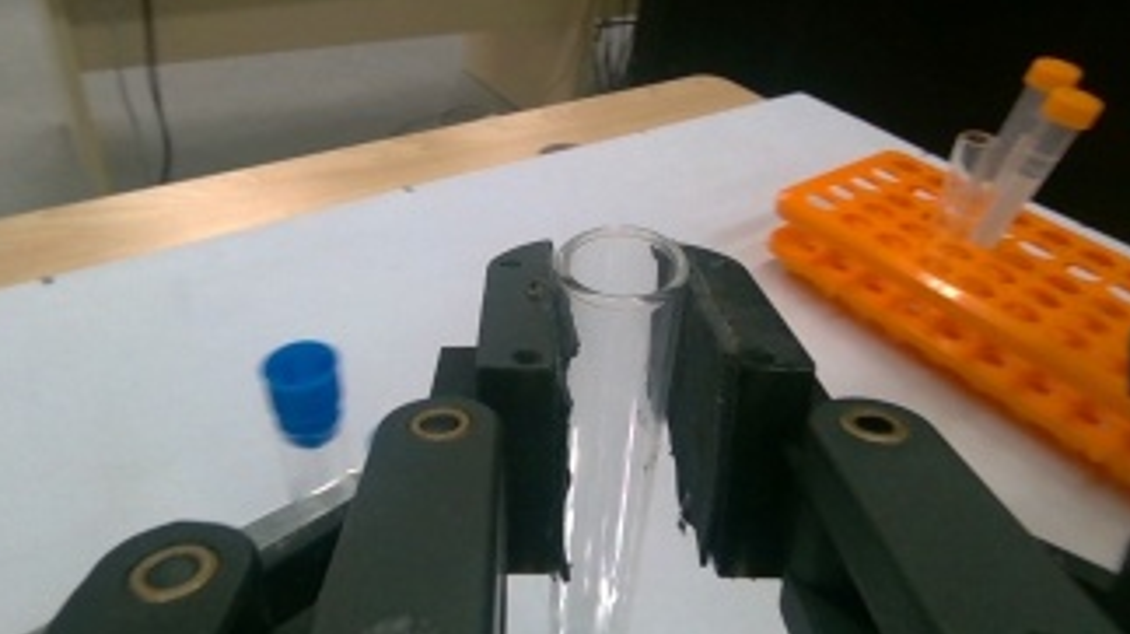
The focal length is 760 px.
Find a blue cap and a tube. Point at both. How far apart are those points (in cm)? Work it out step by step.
Blue cap: at (302, 380), depth ≈ 15.7 cm
Tube: at (620, 267), depth ≈ 10.7 cm
Difference in the image plane ≈ 6.3 cm
Depth difference = 15.7 - 10.7 = 5.0 cm
Total distance = sqrt(difference in the image plane^2 + depth difference^2) = sqrt(6.3^2 + 5.0^2) = 8.0 cm
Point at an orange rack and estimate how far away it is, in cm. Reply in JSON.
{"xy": [1019, 313], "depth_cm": 35.3}
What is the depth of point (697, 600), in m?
0.267
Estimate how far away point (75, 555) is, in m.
0.254
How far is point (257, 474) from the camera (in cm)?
28.9
